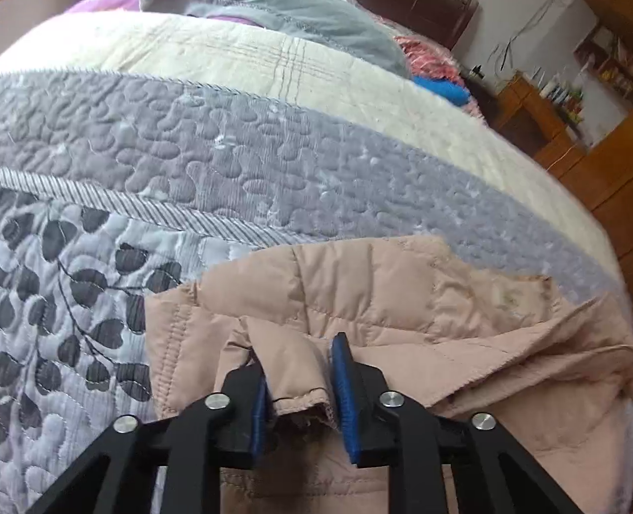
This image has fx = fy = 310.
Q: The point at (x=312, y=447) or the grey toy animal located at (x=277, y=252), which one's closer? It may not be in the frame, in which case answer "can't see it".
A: can't see it
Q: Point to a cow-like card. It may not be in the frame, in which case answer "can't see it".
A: can't see it
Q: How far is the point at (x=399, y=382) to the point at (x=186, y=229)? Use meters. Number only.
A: 0.151
